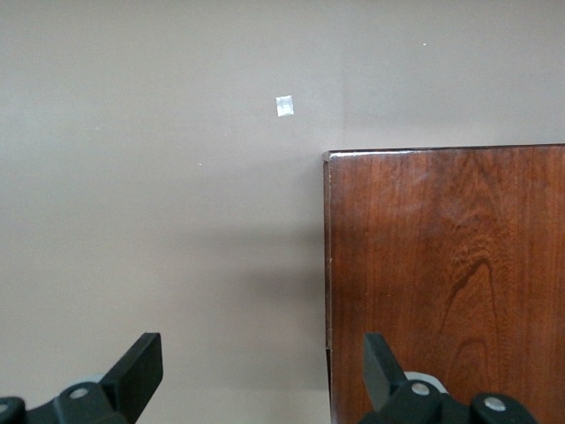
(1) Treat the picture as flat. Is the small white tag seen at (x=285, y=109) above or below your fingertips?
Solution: above
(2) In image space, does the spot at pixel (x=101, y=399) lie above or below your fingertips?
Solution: below
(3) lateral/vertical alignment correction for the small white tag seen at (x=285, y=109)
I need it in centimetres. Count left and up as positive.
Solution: -1.0, +19.5
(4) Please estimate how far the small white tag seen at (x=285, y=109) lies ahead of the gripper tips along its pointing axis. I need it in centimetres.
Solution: 39.3
